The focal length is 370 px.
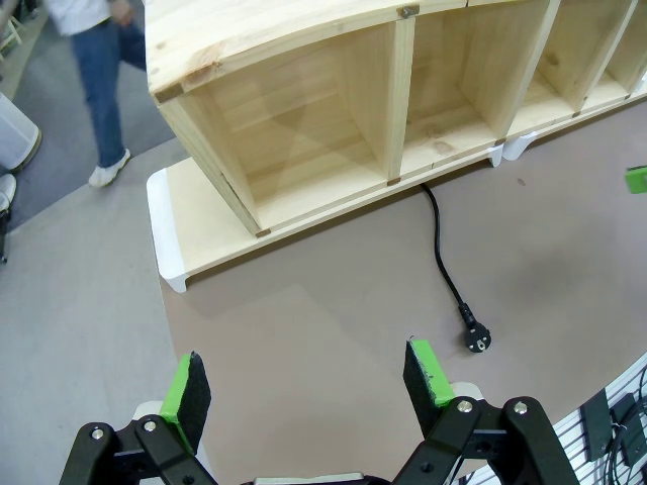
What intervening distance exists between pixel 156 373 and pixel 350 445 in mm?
1120

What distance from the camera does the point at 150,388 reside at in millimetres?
1266

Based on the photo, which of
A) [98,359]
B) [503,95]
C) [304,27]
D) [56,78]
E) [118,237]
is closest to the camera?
[304,27]

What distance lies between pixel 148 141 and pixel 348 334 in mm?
1623

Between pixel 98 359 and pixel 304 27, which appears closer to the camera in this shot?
pixel 304 27

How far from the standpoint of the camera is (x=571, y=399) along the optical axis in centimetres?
41.1

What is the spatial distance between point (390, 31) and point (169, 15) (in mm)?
201

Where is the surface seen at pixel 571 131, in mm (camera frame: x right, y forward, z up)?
(470, 557, 220)

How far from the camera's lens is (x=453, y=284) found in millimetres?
494

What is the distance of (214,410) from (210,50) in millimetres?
453

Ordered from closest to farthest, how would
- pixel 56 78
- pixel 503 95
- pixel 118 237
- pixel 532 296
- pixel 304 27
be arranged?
1. pixel 304 27
2. pixel 503 95
3. pixel 532 296
4. pixel 118 237
5. pixel 56 78

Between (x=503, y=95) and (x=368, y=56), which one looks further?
(x=503, y=95)

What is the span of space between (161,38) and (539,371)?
59.0cm

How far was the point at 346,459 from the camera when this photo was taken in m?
0.431

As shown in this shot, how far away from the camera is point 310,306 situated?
50.9cm

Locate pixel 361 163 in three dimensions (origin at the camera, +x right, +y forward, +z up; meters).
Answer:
(0.054, 0.503, 0.119)

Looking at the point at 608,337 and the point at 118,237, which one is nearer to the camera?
the point at 608,337

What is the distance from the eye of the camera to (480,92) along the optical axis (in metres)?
0.484

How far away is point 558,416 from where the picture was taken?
40.6 cm

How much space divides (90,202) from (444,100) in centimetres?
176.0

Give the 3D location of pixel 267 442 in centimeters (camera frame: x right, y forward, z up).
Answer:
(-7.6, 45.0, -26.6)

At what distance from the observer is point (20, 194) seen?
1.706 m

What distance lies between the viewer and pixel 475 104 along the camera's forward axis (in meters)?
0.516
